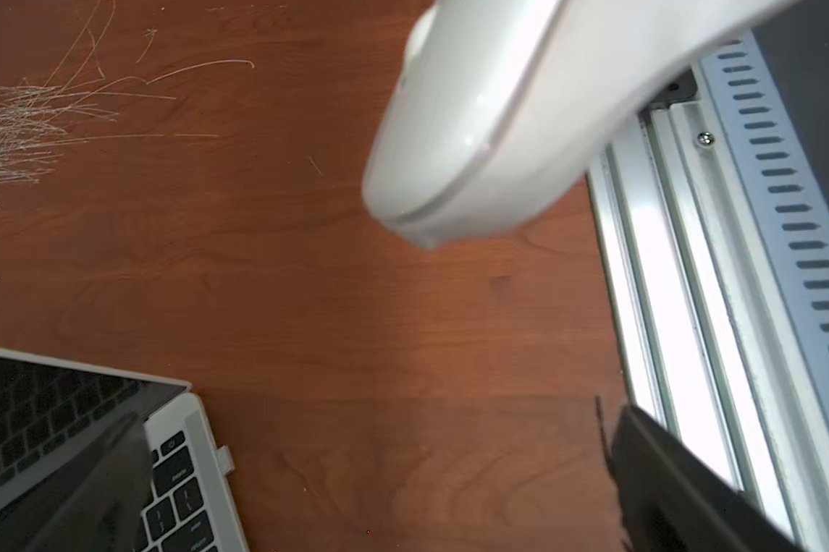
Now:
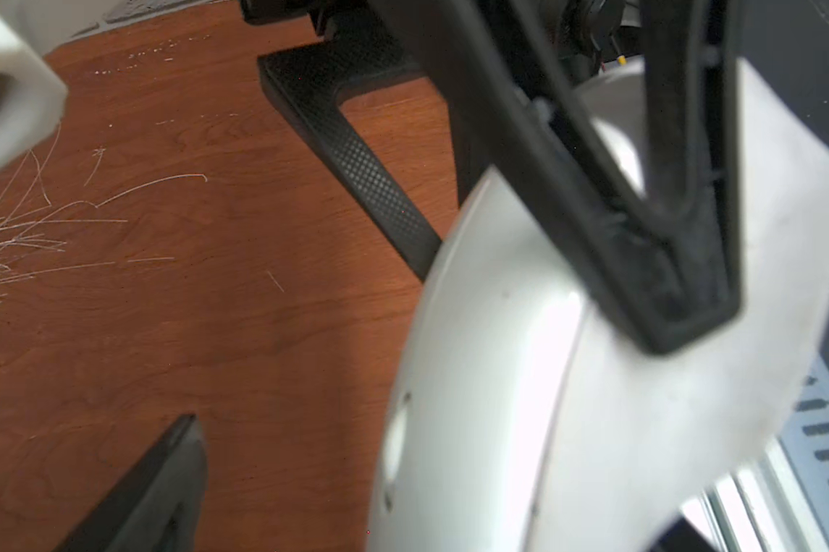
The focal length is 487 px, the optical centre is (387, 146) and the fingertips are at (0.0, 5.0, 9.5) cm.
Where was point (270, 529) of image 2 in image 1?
[297, 377]
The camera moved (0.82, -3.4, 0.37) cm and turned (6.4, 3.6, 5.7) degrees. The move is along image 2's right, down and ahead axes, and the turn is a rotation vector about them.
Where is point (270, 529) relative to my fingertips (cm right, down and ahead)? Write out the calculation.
Match in image 1: (297, 377)
Lens distortion: small, but non-square pixels can throw off triangulation
Depth by eye ≈ 29.4 cm
Right of the camera ≈ -7.1 cm
Down from the camera ≈ 21.7 cm
From the fingertips = (right, down, depth) − fingertips = (-7.1, 21.7, 29.4) − (0.0, 5.0, 9.5) = (-7.1, 16.7, 19.9) cm
Between the fingers? no
